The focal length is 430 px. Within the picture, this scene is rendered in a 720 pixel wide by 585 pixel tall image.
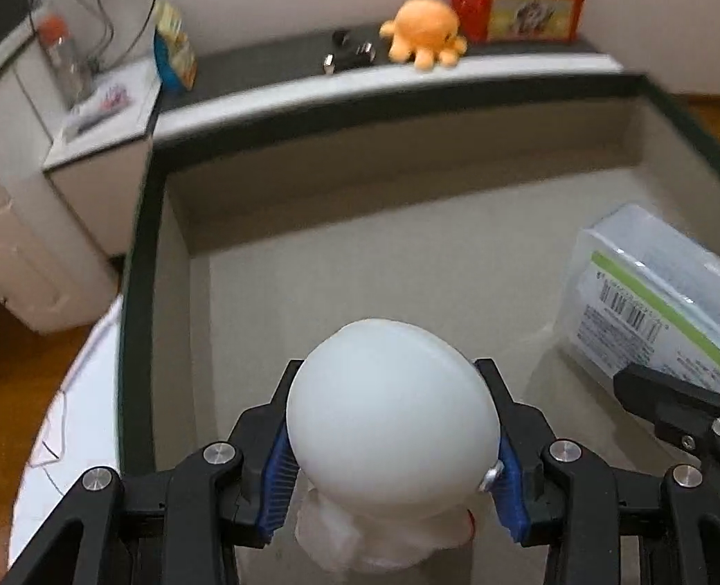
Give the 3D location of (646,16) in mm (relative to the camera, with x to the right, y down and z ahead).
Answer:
(1045, -1002, 1054)

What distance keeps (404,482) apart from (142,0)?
120.0 cm

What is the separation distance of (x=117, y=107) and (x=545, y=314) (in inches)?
39.27

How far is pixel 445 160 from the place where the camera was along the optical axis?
0.21m

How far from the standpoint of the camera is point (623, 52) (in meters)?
1.19

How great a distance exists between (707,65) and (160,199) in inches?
87.09

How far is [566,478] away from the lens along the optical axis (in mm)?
70

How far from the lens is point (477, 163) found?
0.21 m

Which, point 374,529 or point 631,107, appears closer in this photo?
point 374,529

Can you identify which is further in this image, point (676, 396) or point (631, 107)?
point (631, 107)

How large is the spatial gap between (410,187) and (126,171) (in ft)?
2.82

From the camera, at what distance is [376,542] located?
88 millimetres

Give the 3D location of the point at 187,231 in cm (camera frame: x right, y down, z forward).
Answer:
(-8.6, -2.9, 20.0)

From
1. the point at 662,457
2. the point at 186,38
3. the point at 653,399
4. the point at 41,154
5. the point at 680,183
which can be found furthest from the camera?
the point at 186,38

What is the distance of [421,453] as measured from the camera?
0.08 metres

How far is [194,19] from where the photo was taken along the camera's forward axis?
90.0cm

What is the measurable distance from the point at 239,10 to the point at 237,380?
110.6 centimetres

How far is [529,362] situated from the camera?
0.538 ft

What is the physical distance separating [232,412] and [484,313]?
0.372ft

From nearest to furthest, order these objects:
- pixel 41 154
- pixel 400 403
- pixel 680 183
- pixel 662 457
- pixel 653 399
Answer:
1. pixel 400 403
2. pixel 653 399
3. pixel 662 457
4. pixel 680 183
5. pixel 41 154

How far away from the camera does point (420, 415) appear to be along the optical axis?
0.08m

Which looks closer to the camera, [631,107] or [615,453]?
[615,453]

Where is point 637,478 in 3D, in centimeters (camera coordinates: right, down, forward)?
(5.7, 4.1, 7.0)
